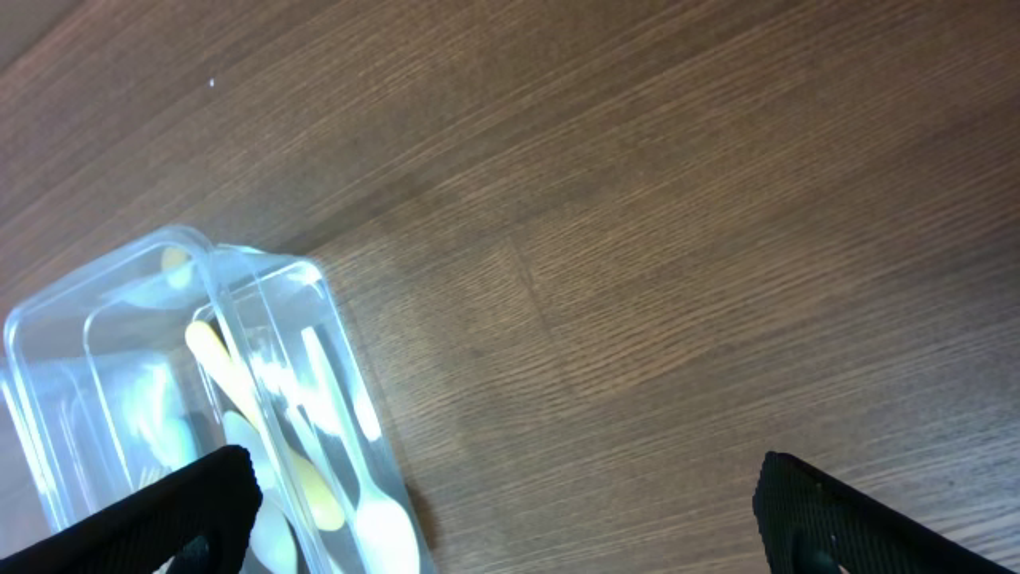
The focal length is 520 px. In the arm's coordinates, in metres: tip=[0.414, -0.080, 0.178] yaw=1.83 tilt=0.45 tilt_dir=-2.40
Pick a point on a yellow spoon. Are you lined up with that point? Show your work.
Yellow spoon: at (203, 343)
Where the gripper would land: (583, 339)
Offset right in the picture ≈ -0.235 m
Offset up in the picture ≈ -0.009 m
Picture right, in the arm's axes = (cos(yaw), sin(yaw)) = (cos(1.83), sin(1.83)) = (-0.256, 0.967)
Picture up, in the arm's axes = (-sin(yaw), cos(yaw)) = (-0.967, -0.256)
Move = offset right × picture right + offset up × picture up = -0.235 × (-0.256, 0.967) + (-0.009) × (-0.967, -0.256) = (0.069, -0.225) m
Goal = tip + move = (0.414, -0.080) + (0.069, -0.225) = (0.483, -0.305) m
Length of the move = √(0.069² + (-0.225)²) = 0.235 m
Lined up (within 0.02 m)? 0.235 ≥ 0.02, so no
